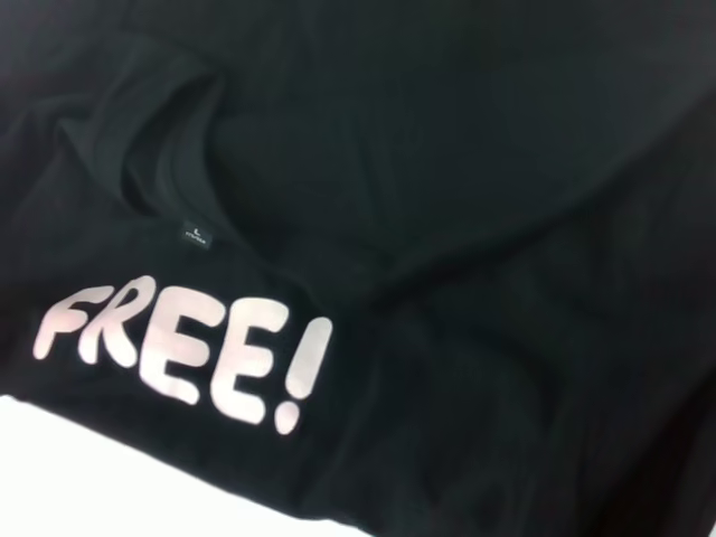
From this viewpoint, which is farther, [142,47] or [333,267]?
[142,47]

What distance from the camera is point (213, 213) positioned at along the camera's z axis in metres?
0.34

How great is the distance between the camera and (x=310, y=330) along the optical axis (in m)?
0.29

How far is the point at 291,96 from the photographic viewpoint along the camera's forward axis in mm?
340

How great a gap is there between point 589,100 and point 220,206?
178 millimetres

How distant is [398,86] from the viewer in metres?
0.31

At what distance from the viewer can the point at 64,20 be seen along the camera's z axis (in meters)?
0.45

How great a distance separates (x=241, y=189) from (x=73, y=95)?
16.0 centimetres

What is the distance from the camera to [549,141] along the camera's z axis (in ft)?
0.86

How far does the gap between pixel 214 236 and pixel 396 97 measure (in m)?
0.11

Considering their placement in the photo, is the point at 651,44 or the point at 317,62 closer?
the point at 651,44

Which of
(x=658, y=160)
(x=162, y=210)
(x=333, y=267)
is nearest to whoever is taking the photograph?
(x=658, y=160)

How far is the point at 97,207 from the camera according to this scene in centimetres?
38.4

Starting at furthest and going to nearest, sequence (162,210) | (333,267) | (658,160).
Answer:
(162,210), (333,267), (658,160)

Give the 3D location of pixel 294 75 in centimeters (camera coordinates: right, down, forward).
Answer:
(-3.6, -9.8, 34.2)

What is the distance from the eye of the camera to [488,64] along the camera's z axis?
0.930 feet

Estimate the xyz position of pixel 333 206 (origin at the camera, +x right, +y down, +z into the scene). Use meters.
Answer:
(-0.015, -0.029, 0.311)

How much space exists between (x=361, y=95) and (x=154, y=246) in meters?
0.14

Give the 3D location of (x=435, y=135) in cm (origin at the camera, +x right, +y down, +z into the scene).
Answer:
(3.0, -5.7, 29.0)

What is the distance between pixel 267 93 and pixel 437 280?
0.14 m

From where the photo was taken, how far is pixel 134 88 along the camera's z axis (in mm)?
392

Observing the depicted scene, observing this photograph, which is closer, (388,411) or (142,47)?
(388,411)

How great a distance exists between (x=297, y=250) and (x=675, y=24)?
17.7 cm
